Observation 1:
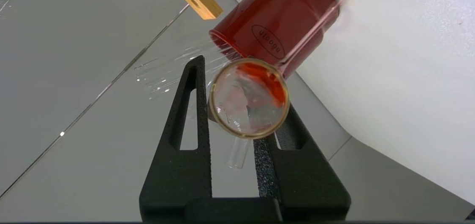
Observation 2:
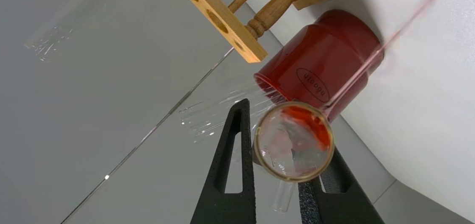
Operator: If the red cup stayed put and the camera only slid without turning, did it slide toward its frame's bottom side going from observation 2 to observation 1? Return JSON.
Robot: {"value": "yes"}
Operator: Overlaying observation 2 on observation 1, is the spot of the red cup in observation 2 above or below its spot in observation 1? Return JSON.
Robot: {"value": "below"}
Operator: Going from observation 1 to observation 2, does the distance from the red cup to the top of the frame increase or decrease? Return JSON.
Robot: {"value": "increase"}
